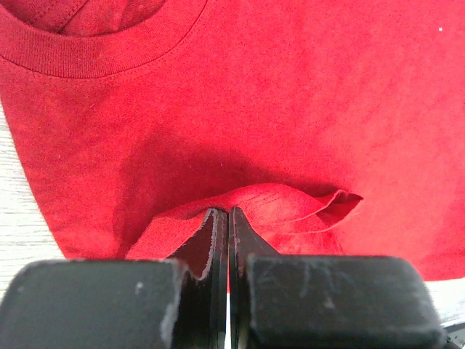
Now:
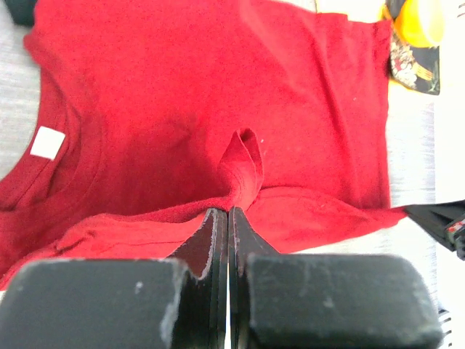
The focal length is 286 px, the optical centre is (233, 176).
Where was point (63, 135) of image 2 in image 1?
out of view
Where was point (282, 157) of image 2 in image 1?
[453, 66]
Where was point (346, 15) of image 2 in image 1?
out of view
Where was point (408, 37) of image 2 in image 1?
out of view
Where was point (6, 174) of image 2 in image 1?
out of view
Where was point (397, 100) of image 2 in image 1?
out of view
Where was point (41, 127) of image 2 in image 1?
out of view
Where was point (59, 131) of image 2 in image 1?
out of view
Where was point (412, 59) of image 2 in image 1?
out of view
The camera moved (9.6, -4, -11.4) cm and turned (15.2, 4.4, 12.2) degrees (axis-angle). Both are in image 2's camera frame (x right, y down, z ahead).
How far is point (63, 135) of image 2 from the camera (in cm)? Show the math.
Same point in image 1: out of view, so can't triangulate
Depth ~ 27.0 cm
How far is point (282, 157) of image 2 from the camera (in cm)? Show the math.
Same point in image 1: (453, 66)
Lens distortion: small
Without the rotation = (453, 66) rotated by (-15.2, -4.4, -12.2) degrees = (388, 114)
Parallax in x = 388 - 282 = 106 px
Pixels from centre = 388 - 233 = 155 px
Depth = (focal length * move right - pixels from centre * move ahead) / parallax = (286 * 9.6 - 155 * (-11.4)) / 106 = (2745.6 - (-1767)) / 106 = 4512.6 / 106 = 42.6 cm
